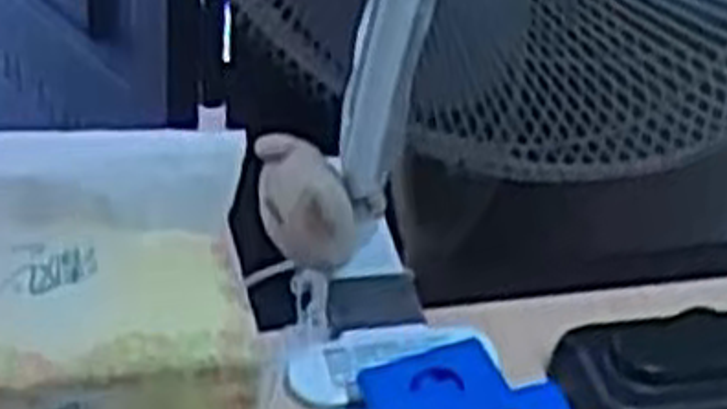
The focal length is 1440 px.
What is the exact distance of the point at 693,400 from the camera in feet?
1.546

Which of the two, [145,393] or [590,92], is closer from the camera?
[145,393]

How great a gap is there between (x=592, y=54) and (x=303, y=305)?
0.349m

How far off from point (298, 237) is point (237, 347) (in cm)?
7.8

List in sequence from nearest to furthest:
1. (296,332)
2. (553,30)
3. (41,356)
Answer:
(41,356) < (296,332) < (553,30)

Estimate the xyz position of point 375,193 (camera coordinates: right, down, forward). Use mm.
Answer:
(4, -4, 506)

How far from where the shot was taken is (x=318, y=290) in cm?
51.7

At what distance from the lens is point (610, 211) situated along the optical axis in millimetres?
833

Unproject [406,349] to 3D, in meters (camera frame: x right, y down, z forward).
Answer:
(0.015, 0.049, 0.492)

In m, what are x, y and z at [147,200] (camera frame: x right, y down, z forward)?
(-0.067, -0.001, 0.445)

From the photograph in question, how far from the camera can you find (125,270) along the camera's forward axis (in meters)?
0.436

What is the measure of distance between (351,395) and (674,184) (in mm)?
389

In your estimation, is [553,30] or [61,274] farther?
[553,30]

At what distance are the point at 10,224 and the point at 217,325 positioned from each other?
7.1 cm

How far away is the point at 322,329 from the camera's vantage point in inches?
19.92

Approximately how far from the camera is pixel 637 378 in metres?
0.478

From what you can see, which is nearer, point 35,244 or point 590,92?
point 35,244

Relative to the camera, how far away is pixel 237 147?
456mm

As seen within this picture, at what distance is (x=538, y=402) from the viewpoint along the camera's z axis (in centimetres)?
45.3

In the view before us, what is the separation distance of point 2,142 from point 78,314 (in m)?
0.058

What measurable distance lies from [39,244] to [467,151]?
16.90 inches

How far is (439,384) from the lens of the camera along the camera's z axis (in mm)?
474

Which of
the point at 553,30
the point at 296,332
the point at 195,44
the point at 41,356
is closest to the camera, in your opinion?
the point at 41,356
